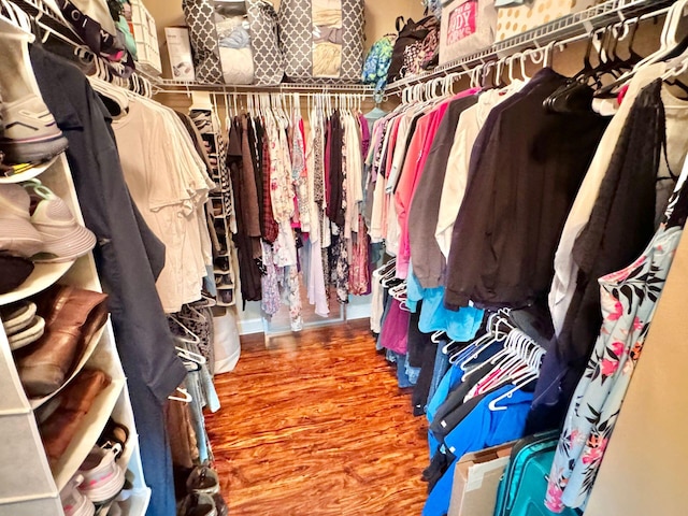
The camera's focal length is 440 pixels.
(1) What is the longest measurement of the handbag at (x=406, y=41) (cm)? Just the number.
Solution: 33.1
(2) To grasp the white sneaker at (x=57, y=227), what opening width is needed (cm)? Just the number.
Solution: 11.2
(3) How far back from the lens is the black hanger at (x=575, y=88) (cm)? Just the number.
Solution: 104.3
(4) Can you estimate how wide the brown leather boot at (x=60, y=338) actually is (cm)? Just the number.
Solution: 11.4
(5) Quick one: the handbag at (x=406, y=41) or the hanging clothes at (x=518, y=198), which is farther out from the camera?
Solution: handbag
